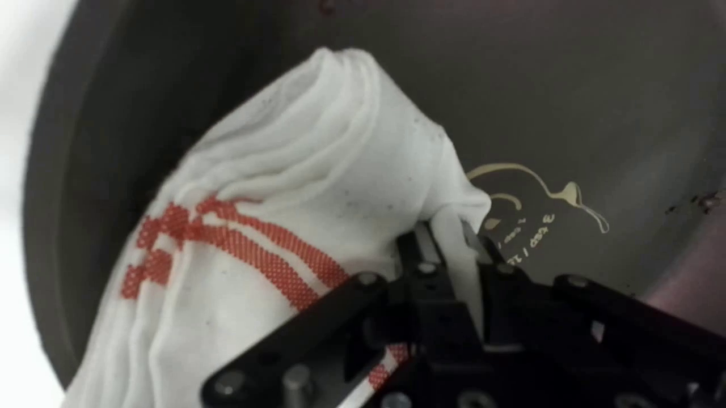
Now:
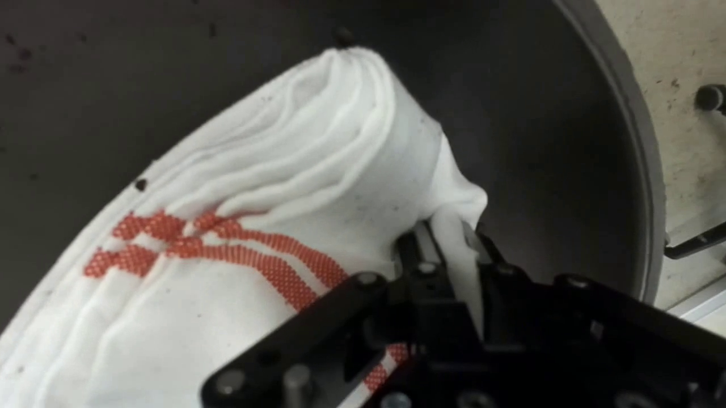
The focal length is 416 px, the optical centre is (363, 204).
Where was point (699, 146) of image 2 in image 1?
out of view
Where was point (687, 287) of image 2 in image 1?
out of view
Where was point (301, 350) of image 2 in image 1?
on the gripper
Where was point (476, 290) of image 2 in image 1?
on the gripper
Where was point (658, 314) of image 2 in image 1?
on the gripper
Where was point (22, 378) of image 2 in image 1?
hidden
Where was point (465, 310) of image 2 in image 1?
on the gripper
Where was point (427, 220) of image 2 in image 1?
moved
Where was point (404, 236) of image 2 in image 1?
moved
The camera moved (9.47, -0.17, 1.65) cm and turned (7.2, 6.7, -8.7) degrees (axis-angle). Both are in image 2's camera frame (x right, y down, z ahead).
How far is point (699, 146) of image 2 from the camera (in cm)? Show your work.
Match in image 1: out of view, so can't triangulate
Depth ≈ 122.4 cm
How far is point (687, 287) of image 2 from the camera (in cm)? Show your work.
Match in image 1: out of view, so can't triangulate
Depth ≈ 147.7 cm
